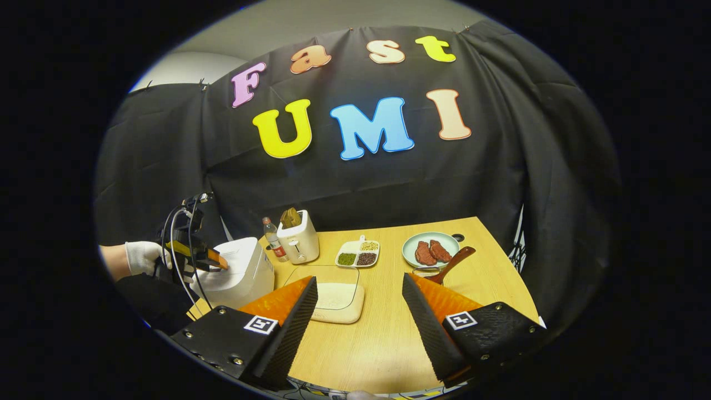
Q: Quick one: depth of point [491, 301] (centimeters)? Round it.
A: 29 cm or so.
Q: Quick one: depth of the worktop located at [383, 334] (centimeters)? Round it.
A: 31 cm or so.
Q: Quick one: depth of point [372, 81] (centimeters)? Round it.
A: 66 cm or so.
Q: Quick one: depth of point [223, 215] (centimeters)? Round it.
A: 98 cm or so.
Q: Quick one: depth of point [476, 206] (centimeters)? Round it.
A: 77 cm or so.
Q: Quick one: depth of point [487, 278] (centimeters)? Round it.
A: 38 cm or so.
